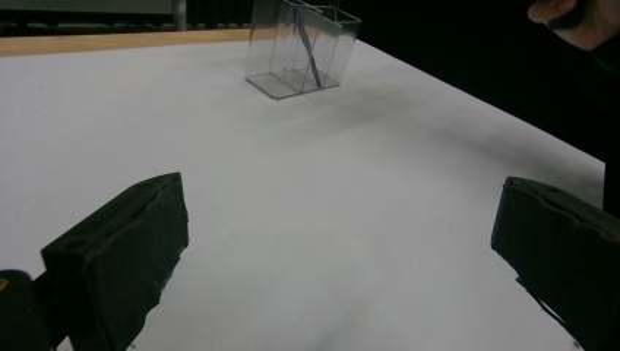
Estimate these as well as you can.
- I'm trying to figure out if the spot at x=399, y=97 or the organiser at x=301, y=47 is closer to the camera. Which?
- The organiser at x=301, y=47
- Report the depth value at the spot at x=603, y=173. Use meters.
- 0.442 meters
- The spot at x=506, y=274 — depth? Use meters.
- 0.240 meters
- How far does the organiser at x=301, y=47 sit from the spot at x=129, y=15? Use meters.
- 1.981 meters
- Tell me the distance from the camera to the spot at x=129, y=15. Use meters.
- 1.826 meters
